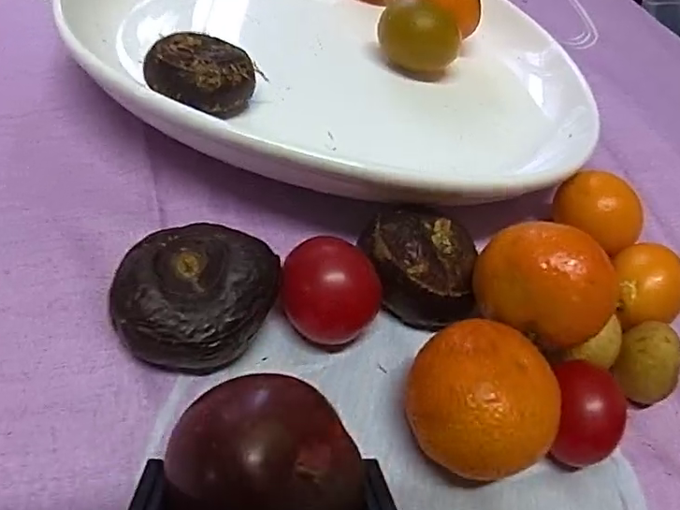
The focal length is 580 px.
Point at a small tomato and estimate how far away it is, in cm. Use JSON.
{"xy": [330, 288], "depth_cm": 15.6}
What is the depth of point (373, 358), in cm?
17.0
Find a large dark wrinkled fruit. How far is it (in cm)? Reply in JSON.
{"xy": [192, 296], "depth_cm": 15.0}
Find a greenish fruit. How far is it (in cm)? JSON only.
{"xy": [419, 36], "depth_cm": 23.1}
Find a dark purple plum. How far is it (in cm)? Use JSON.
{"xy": [265, 469], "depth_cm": 9.4}
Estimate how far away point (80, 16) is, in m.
0.209
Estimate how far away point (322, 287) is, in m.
0.156
